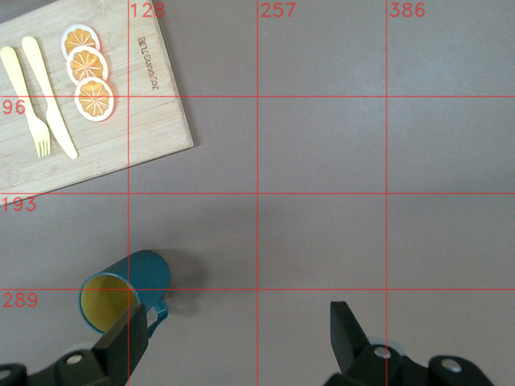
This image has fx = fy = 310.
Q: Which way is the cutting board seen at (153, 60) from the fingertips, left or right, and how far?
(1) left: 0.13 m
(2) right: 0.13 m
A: 1
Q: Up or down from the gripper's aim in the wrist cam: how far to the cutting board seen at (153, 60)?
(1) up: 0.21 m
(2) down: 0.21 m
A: 1
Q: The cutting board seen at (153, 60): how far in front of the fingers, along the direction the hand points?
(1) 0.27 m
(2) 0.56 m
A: 1
